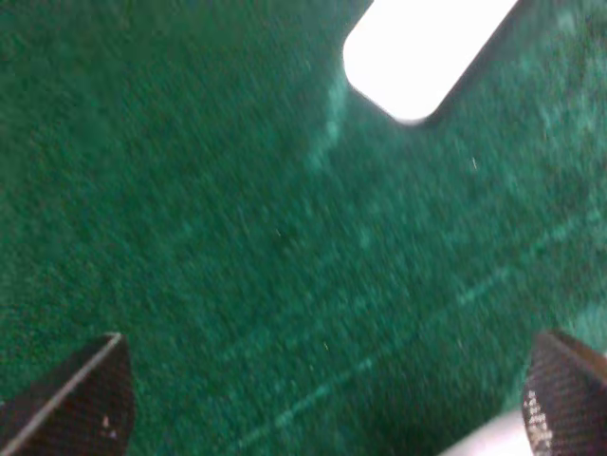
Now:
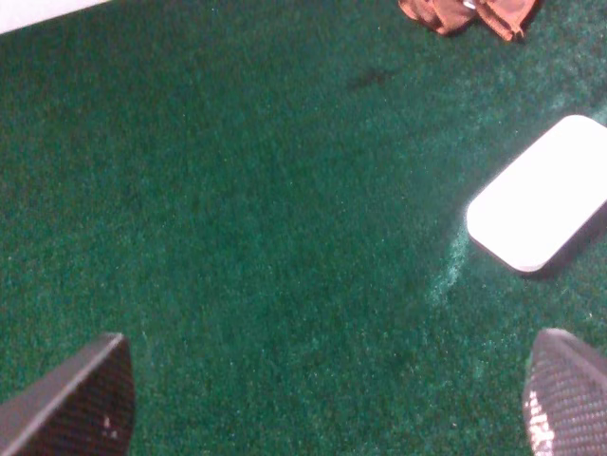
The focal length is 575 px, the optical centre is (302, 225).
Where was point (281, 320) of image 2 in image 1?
[142, 207]
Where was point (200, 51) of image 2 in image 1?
out of view
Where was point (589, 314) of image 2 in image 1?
[473, 163]
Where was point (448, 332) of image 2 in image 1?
[331, 199]
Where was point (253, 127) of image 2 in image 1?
out of view
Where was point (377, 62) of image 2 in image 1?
out of view
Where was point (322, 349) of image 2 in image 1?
[197, 235]
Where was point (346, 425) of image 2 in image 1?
[233, 314]
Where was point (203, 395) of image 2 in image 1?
[61, 307]
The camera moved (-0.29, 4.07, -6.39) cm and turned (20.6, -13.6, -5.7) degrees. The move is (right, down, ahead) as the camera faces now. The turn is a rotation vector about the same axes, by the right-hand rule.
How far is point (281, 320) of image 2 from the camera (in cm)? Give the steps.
Same point in image 1: (142, 207)
Lens distortion: small
Without the rotation = (142, 207) rotated by (-20.6, 13.6, 5.7) degrees = (271, 408)
Shift in y = 408 - 320 = 88 px
Pixels from centre = 408 - 225 = 183 px
Depth = (focal length × move down - pixels from centre × move ahead) / shift = (575 × 4.07 - 183 × (-6.39)) / 88 = (2340.25 - (-1169.37)) / 88 = 3509.62 / 88 = 39.9 cm
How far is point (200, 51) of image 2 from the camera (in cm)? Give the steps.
Same point in image 1: out of view, so can't triangulate
Depth ≈ 54.6 cm
